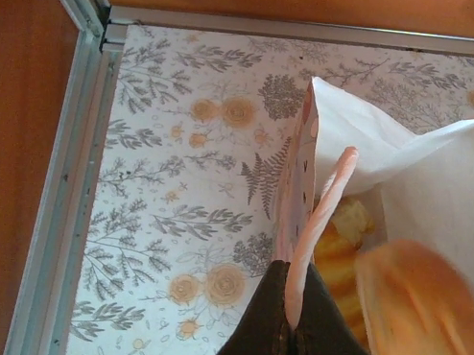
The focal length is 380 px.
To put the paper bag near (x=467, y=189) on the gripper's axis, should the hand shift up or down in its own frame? Down.
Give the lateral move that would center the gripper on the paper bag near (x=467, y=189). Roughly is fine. Right by 12cm.
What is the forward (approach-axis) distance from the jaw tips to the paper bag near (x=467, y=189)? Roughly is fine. Approximately 13cm.
